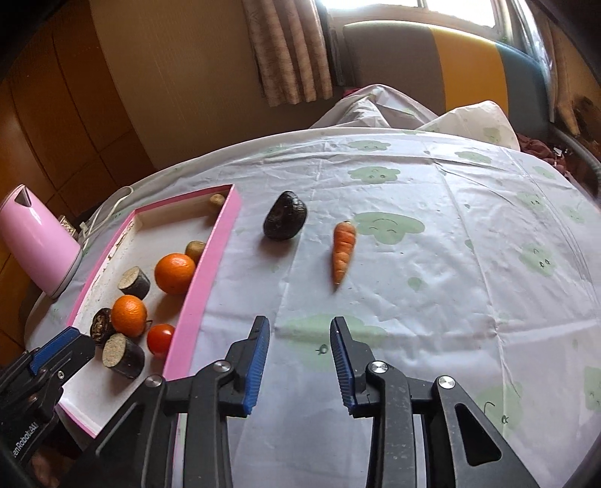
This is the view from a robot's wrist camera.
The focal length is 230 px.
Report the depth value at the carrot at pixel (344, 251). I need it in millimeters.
184
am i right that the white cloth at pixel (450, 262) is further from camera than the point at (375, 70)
no
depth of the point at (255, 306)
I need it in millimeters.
180
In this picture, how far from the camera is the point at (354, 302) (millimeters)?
165
